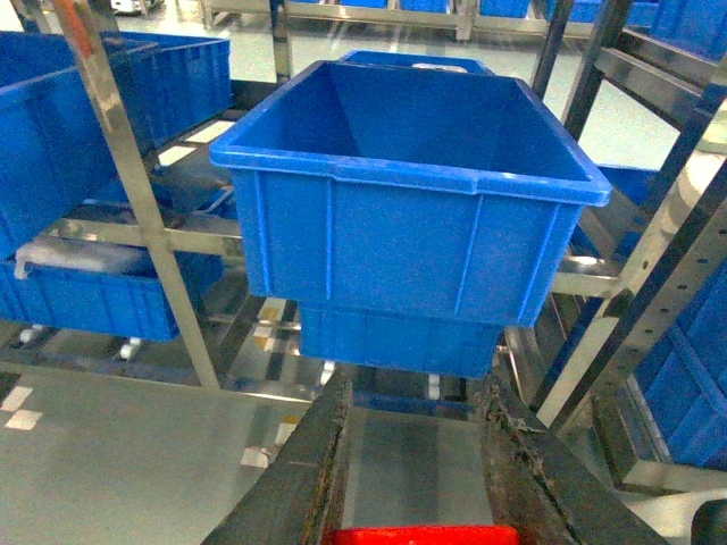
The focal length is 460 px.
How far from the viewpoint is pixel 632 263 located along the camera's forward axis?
0.579 metres

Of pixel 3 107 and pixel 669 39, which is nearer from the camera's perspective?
pixel 3 107

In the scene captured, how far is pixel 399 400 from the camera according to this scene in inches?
36.00

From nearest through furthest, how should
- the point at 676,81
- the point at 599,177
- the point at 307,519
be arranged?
the point at 307,519
the point at 599,177
the point at 676,81

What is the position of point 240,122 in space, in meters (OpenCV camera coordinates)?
(-0.134, -0.163, 0.459)

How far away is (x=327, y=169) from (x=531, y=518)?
0.354m

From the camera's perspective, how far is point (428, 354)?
945 mm

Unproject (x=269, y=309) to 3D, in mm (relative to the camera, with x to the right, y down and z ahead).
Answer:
(-320, 89, 1417)

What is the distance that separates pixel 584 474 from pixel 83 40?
0.576 meters

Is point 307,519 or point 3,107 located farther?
point 3,107

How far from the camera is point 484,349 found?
3.022ft

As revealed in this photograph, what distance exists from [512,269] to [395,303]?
0.407 ft

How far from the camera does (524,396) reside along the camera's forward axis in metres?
0.953

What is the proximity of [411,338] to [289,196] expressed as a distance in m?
0.566

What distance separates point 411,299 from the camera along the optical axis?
47.3cm

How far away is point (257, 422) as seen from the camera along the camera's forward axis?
1.155 meters

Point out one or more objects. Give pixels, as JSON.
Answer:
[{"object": "red block", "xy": [419, 534]}]

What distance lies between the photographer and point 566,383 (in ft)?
2.540
